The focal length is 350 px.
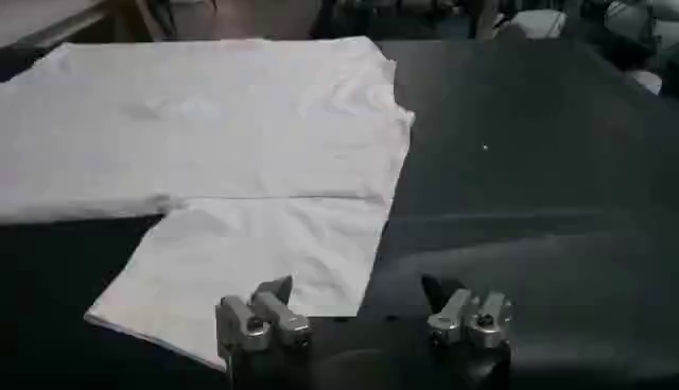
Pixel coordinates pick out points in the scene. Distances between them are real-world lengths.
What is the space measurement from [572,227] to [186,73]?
57.3 cm

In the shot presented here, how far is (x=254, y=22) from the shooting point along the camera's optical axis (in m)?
3.72

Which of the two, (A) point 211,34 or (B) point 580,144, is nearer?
(B) point 580,144

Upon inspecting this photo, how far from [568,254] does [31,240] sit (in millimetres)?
457

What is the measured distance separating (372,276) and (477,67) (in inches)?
16.66

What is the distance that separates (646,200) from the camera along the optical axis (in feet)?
1.01

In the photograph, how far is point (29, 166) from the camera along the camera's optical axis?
0.38 meters

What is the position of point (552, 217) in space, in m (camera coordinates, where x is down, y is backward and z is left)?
(0.015, -0.297, -0.182)

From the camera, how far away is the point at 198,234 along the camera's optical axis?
0.970 ft

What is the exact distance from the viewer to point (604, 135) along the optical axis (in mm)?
386

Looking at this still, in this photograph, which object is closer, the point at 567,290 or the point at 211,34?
the point at 567,290

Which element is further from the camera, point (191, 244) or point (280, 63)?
point (280, 63)

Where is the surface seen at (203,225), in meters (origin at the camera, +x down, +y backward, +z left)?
(0.022, -0.303, 0.121)

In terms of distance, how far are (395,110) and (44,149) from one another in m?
0.43

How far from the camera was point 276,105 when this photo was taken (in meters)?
0.47

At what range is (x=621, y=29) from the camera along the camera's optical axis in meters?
1.38

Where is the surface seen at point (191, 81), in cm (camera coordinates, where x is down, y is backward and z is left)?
(-18.7, -54.0, 23.6)

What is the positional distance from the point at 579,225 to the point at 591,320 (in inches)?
3.64

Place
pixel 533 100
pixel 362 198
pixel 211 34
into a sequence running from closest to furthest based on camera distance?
pixel 362 198 → pixel 533 100 → pixel 211 34

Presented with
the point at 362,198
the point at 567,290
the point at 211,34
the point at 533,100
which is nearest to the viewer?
the point at 567,290

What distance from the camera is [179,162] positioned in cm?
37.8

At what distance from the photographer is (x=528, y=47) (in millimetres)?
587

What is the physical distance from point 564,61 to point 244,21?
3918 millimetres
